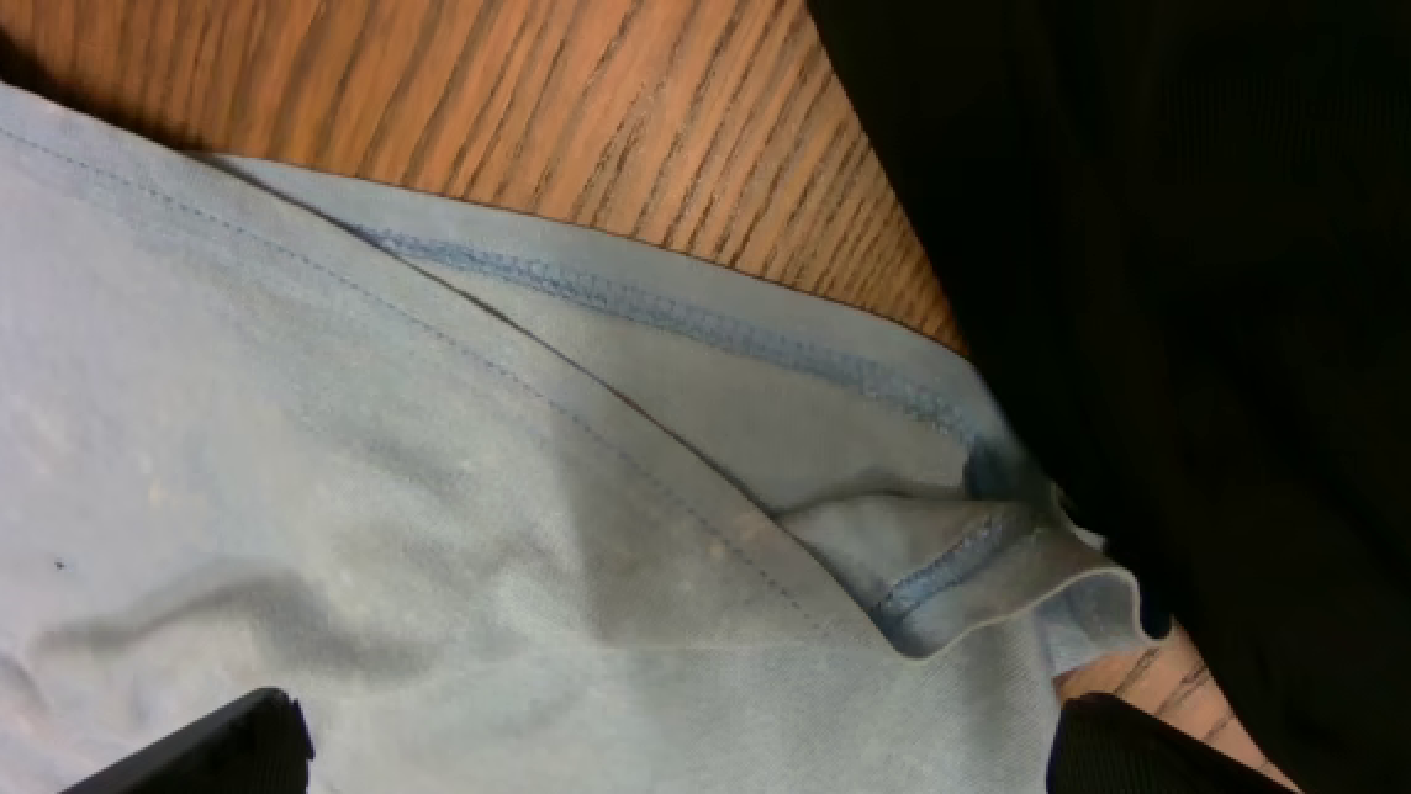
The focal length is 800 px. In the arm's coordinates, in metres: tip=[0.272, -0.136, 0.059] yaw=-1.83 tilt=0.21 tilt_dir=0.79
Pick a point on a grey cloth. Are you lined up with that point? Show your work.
Grey cloth: pixel (393, 452)
Where the gripper would land: (739, 522)
Error right in the picture ≈ -0.075 m
Error up in the picture ≈ 0.006 m
Picture right, in the arm's axes = (cos(yaw), sin(yaw)) = (cos(-1.83), sin(-1.83)) = (-0.256, -0.967)
Picture up, in the arm's axes = (-sin(yaw), cos(yaw)) = (0.967, -0.256)
Move = error right × picture right + error up × picture up = -0.075 × (-0.256, -0.967) + 0.006 × (0.967, -0.256) = (0.025, 0.071) m
Goal = tip + move = (0.272, -0.136) + (0.025, 0.071) = (0.297, -0.065) m
Length of the move = √(0.025² + 0.071²) = 0.075 m
Lined up (within 0.02 m)? 0.075 ≥ 0.02, so no
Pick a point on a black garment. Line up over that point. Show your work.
Black garment: pixel (1182, 168)
Where the gripper would land: (739, 522)
Error right in the picture ≈ 0.067 m
Error up in the picture ≈ 0.064 m
Picture right, in the arm's axes = (cos(yaw), sin(yaw)) = (cos(-1.83), sin(-1.83)) = (-0.256, -0.967)
Picture up, in the arm's axes = (-sin(yaw), cos(yaw)) = (0.967, -0.256)
Move = error right × picture right + error up × picture up = 0.067 × (-0.256, -0.967) + 0.064 × (0.967, -0.256) = (0.045, -0.081) m
Goal = tip + move = (0.272, -0.136) + (0.045, -0.081) = (0.317, -0.217) m
Length of the move = √(0.045² + (-0.081)²) = 0.093 m
Lined up already (within 0.02 m)? 0.093 ≥ 0.02, so no
